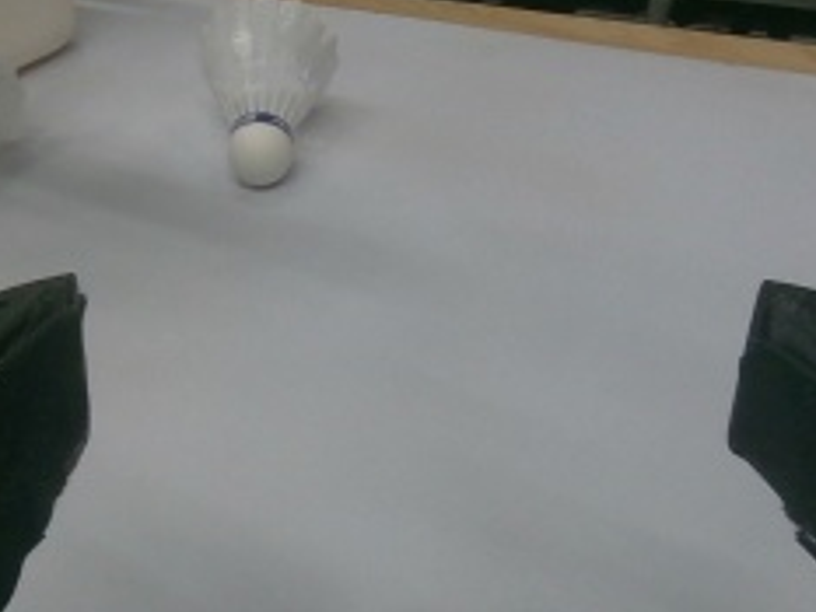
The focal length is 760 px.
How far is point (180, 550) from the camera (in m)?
0.18
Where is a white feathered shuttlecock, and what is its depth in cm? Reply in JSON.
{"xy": [267, 40], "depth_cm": 32.0}
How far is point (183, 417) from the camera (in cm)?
21.6
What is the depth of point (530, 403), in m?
0.21
